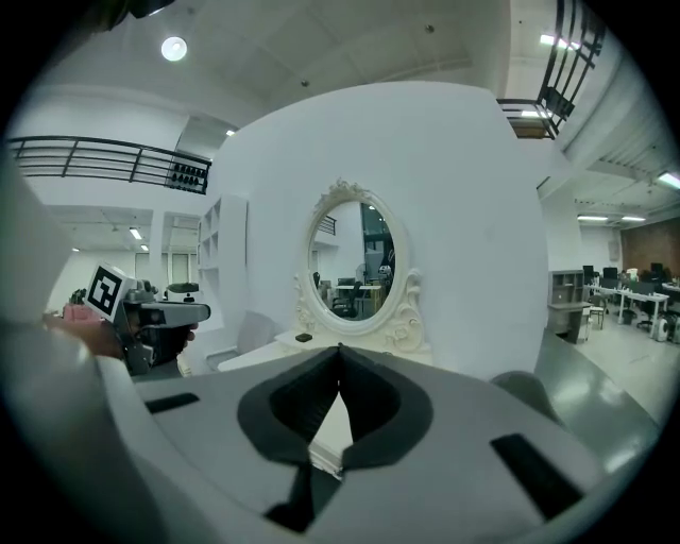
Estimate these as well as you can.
Q1. From this vantage point, how far off is the spot at pixel [304, 125]? Reply in plain English.
A1. Close to 92.8 cm.

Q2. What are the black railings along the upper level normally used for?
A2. They are normally used to keep people from falling off the raised level.

Q3. Can you tell if the curved white wall located at [468, 211] is closer to the camera than the spot at pixel [277, 208]? Answer yes or no.
A3. yes

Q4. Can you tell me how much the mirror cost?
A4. No, I can't tell its price from a photo.

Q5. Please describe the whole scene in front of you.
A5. I'm in a bright, mostly white indoor space with black railings on an upper level, and my dark gripper fingers are in the foreground. Ahead is a white dressing table with an ornate mirror against a white wall, and on the left a hand holds a device with a black-and-white square marker. Desks and chairs fill an office area on the right.

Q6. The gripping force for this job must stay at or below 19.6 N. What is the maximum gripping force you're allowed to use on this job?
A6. 19.6 N

Q7. What's the 3D distance the spot at pixel [304, 125] to the curved white wall located at [468, 211]? Reply in plain English.
A7. 120.2 cm

